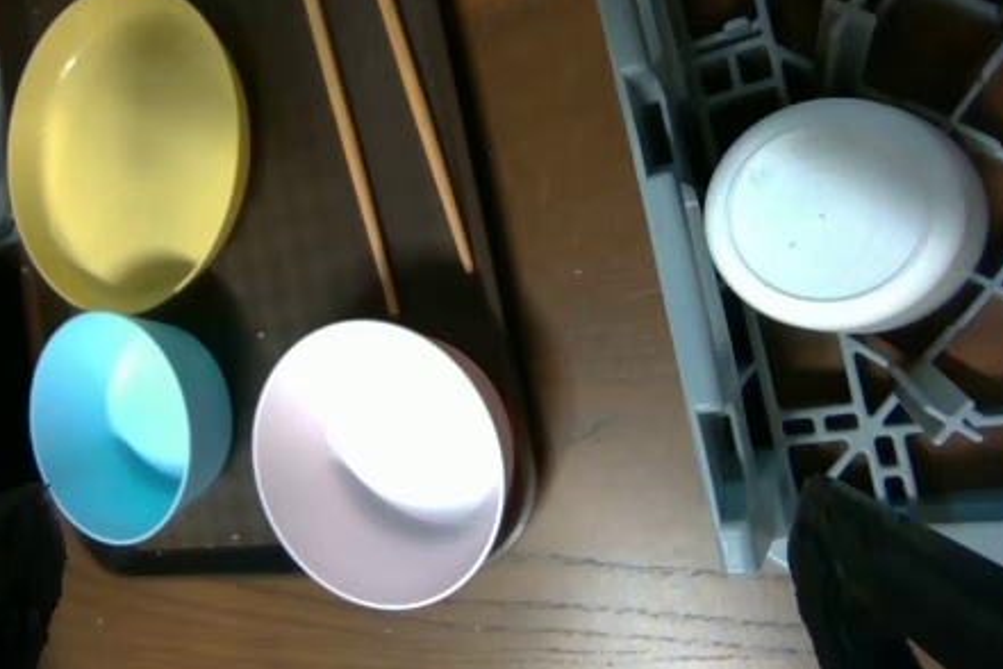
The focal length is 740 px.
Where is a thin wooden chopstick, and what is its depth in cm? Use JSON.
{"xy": [355, 174], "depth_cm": 35.3}
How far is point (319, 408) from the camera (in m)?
0.34
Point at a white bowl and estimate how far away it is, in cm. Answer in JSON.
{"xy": [844, 194], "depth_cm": 18.4}
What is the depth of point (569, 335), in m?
0.31
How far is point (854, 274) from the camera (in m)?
0.18
